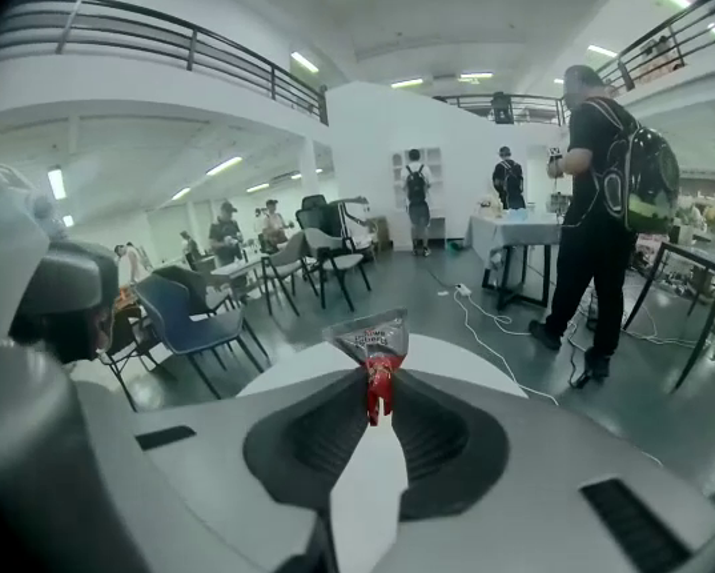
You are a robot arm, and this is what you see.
<question>Which is the more distant of the point at (300, 115) and the point at (334, 153)?</question>
<answer>The point at (334, 153)</answer>
<question>Which is the more distant of the point at (461, 107) and the point at (228, 344)?</question>
<answer>The point at (461, 107)</answer>
<question>Which is the more distant of the point at (509, 215) and the point at (450, 193)?</question>
<answer>The point at (450, 193)</answer>
<question>Tell me the distance from the camera to the point at (421, 329). In meters, please.</question>
<answer>About 1.55 metres</answer>
<question>Distance between the point at (421, 329) and the point at (334, 153) please
In meters, please.</question>
<answer>About 4.39 metres</answer>
